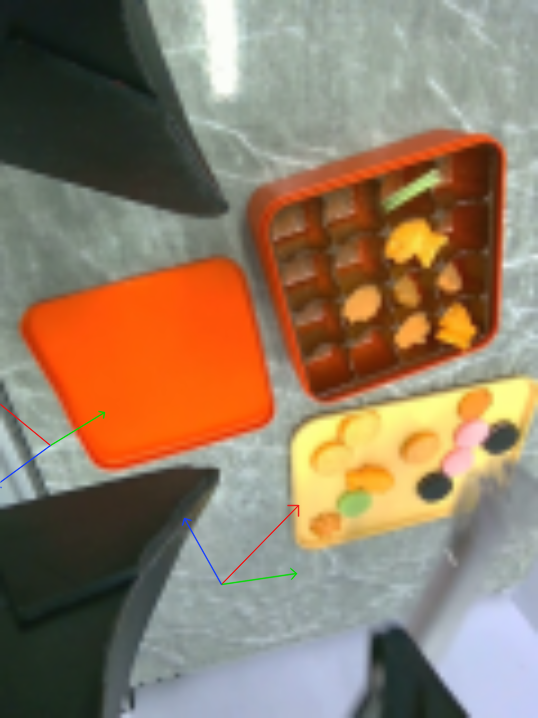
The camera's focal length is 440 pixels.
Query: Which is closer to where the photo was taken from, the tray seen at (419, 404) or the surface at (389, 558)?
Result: The tray seen at (419, 404).
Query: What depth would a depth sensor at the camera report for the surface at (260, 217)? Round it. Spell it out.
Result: Thirty-one centimetres.
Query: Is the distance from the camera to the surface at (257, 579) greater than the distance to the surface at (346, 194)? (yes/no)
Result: Yes.
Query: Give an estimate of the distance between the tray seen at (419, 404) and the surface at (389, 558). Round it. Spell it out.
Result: Twenty-nine centimetres.
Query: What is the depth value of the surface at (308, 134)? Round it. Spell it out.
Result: Thirty-three centimetres.
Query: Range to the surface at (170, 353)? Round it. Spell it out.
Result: Thirty-nine centimetres.
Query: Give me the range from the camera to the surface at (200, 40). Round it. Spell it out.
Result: Twenty-eight centimetres.
